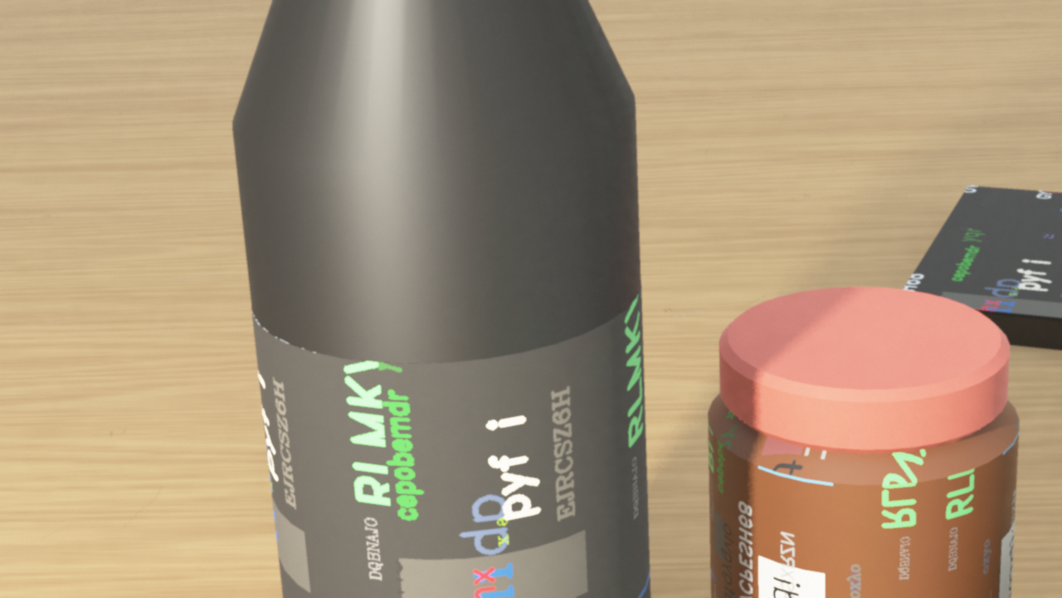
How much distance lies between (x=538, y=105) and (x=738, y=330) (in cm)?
12.2

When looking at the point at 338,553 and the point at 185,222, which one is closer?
the point at 338,553

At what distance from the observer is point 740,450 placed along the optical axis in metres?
0.421

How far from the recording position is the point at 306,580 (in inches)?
14.52

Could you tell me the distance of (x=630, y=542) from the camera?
0.373 m

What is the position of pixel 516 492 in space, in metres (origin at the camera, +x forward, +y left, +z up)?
(0.349, 0.003, -0.035)

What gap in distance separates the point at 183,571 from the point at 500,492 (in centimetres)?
25.8

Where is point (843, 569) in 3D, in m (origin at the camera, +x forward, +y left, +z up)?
(0.413, -0.068, -0.059)

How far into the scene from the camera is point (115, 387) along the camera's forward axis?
0.716 metres

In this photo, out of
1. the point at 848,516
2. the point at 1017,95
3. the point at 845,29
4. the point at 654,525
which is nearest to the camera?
the point at 848,516

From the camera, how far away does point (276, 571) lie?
57.8 centimetres

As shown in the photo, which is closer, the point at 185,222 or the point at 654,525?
the point at 654,525

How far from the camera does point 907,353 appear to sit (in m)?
0.419

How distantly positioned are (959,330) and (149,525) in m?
0.291

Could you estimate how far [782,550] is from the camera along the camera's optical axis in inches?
16.46

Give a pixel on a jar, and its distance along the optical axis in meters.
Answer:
(862, 449), 0.405 meters

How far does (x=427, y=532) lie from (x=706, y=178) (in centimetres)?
59.0

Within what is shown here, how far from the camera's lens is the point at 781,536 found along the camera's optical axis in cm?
41.7
